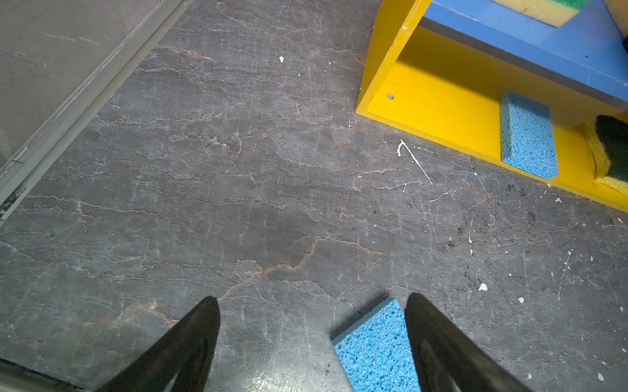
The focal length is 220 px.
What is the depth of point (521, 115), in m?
0.329
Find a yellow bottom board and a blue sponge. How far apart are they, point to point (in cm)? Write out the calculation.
Yellow bottom board: at (445, 82), depth ≈ 34.0 cm
Blue sponge: at (528, 146), depth ≈ 31.2 cm
Difference in the image plane ≈ 14.1 cm
Depth difference = 34.0 - 31.2 = 2.8 cm
Straight-line distance = √(difference in the image plane² + depth difference²) = √(14.1² + 2.8²) = 14.4 cm
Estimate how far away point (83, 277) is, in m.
0.196
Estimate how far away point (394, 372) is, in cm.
20.5
